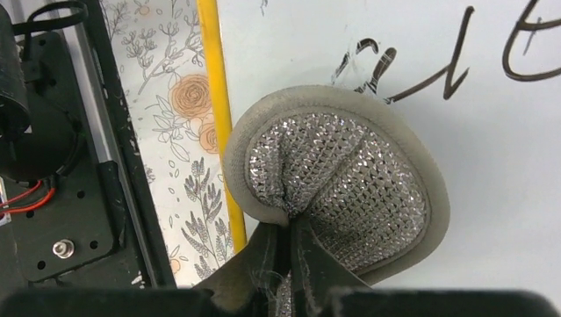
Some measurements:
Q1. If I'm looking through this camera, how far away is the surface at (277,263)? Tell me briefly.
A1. Measured from the camera, the surface at (277,263) is 95 millimeters away.

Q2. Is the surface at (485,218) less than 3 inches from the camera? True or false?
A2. false

